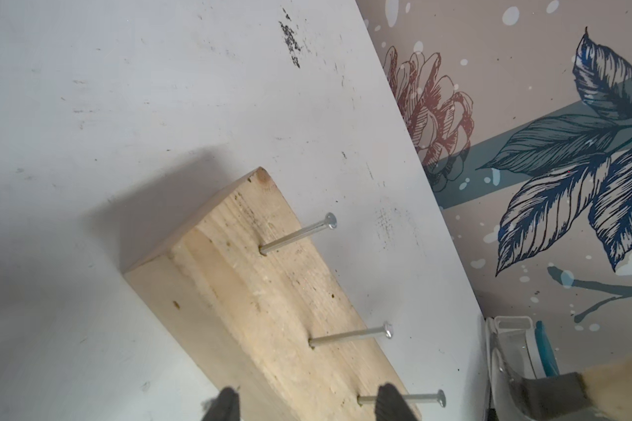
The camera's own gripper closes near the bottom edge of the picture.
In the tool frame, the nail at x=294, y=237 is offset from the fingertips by 0.2in to the left, 0.4in up and 2.7in forward.
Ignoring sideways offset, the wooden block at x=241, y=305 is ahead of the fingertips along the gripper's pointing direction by 2.0in.
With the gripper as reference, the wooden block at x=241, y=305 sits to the left.
